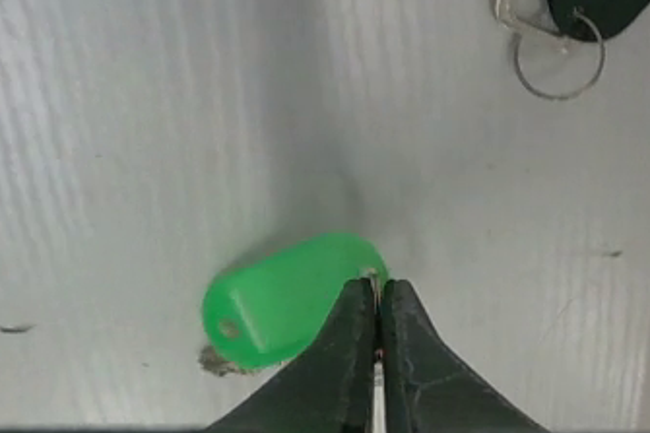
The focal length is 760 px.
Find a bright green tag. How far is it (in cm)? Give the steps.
Location: (266, 307)
Opposite edges: (207, 336), (382, 266)
Apparent size = sqrt((382 - 207)^2 + (336 - 266)^2) = 188 px
Real size ≈ 4.2 cm
Depth = focal length * real size / apparent size = 760 * 4.2 / 188 = 17.0 cm
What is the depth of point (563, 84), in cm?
16.2
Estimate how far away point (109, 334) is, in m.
0.169
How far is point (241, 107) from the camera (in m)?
0.149
